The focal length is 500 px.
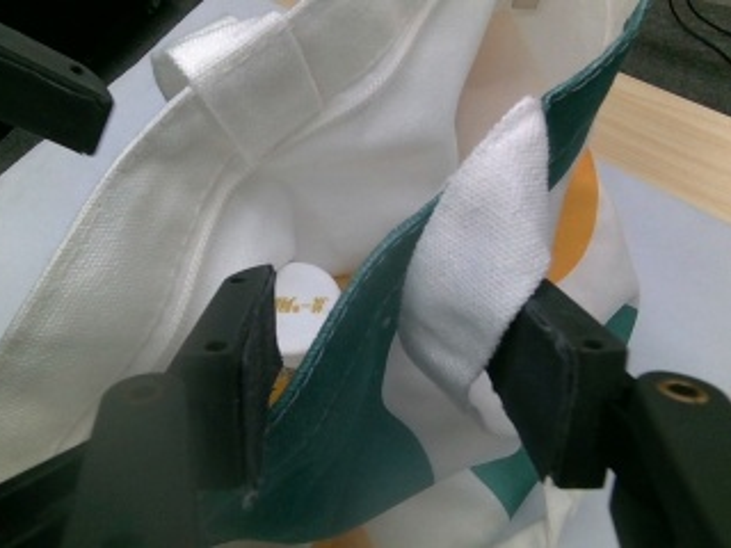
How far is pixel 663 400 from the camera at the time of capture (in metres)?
0.07

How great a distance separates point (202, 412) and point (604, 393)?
0.06 metres

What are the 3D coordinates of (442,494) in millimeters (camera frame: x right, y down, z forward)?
(39, 114, 257)

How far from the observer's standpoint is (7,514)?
0.191 ft

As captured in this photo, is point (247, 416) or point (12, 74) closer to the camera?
point (247, 416)

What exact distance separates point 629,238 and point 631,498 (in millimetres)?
293

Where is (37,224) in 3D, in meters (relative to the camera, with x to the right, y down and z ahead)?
(-0.260, -0.039, 0.377)

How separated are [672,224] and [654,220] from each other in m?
0.01

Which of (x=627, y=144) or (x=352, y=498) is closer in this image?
(x=352, y=498)

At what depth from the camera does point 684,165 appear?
364 mm

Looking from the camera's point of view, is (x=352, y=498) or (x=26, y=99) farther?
(x=352, y=498)

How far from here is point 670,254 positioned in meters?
0.32

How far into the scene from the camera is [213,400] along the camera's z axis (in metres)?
0.07

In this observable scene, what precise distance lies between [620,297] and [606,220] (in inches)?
1.45

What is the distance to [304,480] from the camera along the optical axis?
119mm

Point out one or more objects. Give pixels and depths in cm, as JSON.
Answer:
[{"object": "white strap", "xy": [478, 263], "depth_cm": 8.8}]

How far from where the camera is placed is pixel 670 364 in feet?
0.96

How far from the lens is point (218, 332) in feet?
0.25
